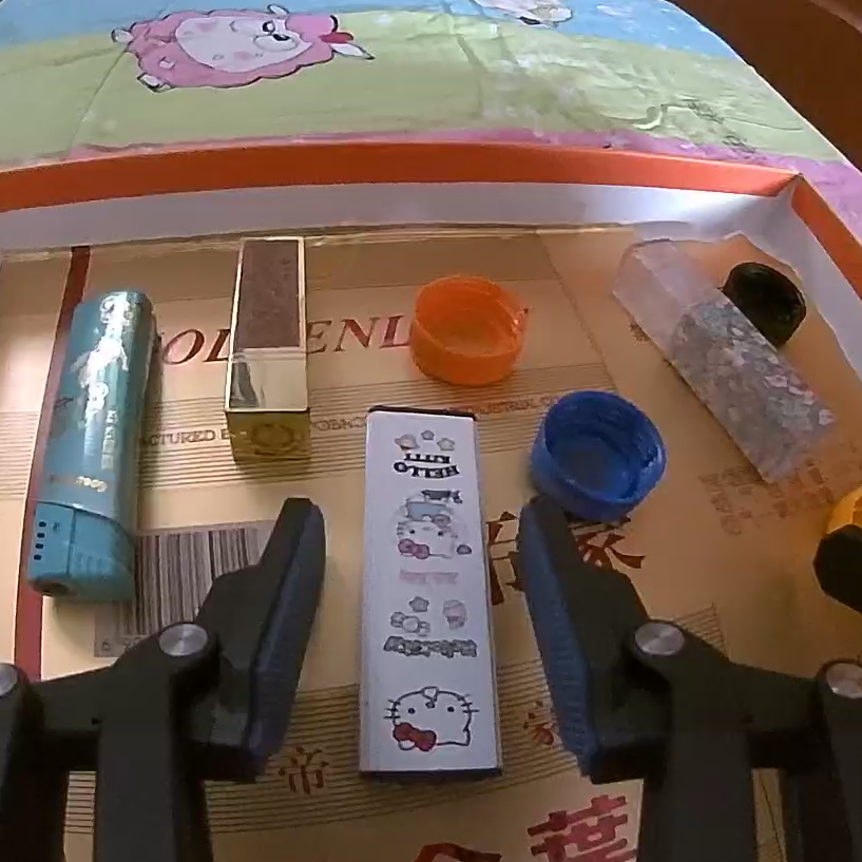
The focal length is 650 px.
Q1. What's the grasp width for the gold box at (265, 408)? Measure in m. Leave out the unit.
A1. 0.016

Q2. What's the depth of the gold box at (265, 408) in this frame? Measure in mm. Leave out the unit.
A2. 130

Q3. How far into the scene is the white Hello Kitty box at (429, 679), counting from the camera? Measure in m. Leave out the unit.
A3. 0.102

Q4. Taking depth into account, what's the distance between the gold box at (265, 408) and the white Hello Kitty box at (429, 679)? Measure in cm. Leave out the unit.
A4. 6.3

